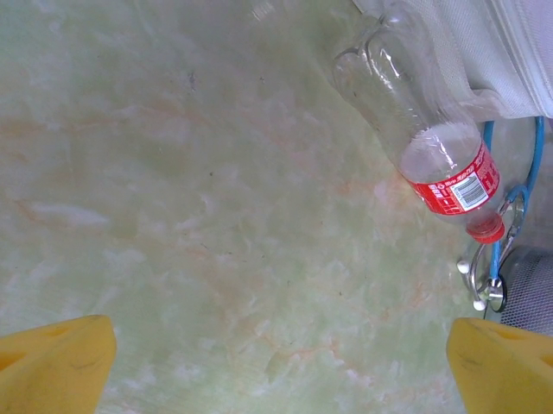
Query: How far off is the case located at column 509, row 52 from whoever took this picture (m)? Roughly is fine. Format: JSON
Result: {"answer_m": 0.22}
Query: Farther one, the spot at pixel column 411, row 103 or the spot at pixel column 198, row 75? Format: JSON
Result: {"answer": "spot at pixel column 411, row 103"}
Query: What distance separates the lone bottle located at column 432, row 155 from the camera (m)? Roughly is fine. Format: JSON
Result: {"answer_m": 0.24}
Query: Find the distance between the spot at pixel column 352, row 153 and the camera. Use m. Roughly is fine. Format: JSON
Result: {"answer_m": 0.25}
